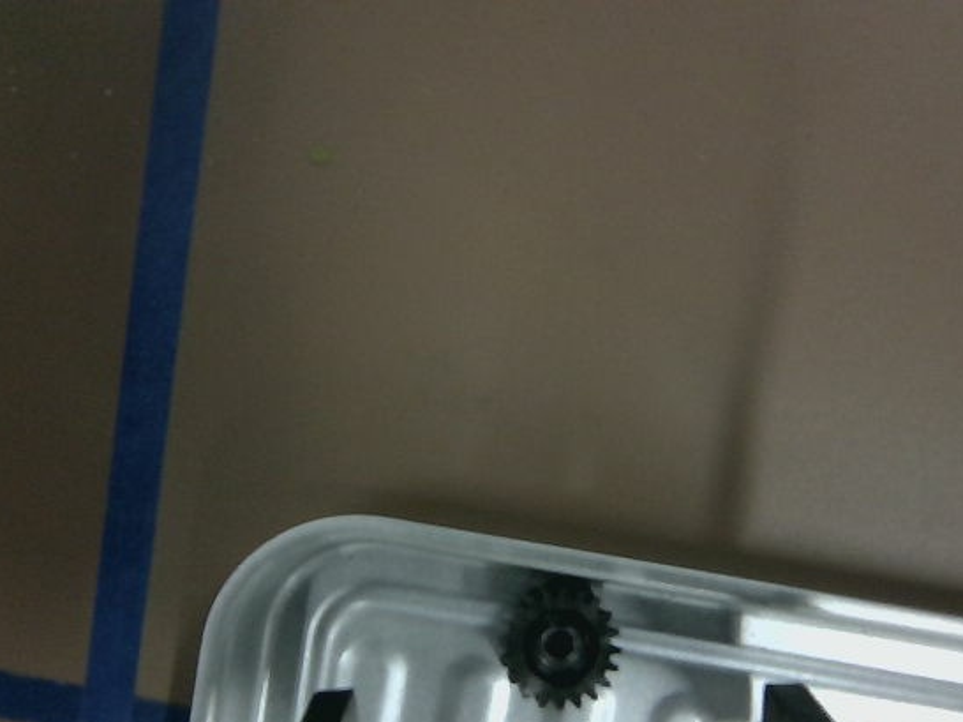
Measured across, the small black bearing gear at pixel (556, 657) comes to 21 mm.
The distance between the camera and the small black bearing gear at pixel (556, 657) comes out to 147 mm.
